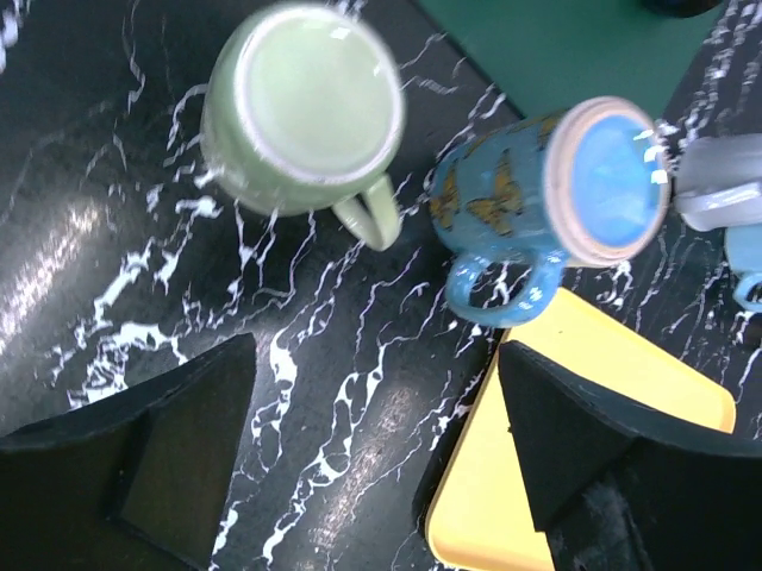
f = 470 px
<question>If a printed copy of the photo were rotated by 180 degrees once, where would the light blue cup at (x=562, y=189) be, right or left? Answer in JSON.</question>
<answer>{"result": "left"}</answer>
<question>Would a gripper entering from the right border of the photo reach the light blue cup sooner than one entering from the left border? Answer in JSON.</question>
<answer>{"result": "yes"}</answer>
